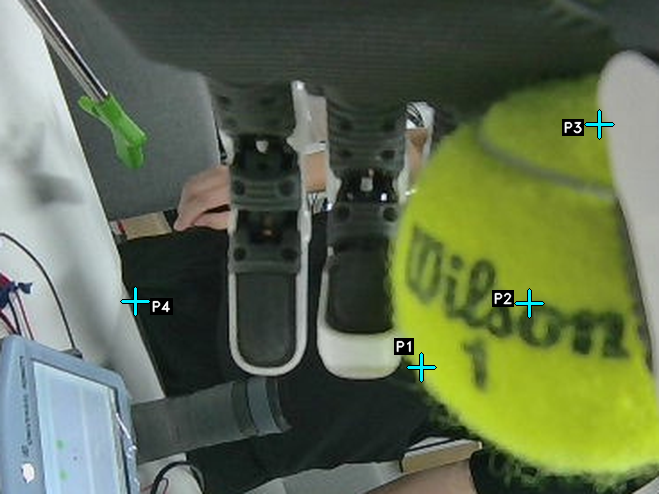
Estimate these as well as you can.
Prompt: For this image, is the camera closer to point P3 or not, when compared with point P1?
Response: Yes.

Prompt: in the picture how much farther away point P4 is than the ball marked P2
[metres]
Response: 1.23

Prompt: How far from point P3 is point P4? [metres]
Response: 1.29

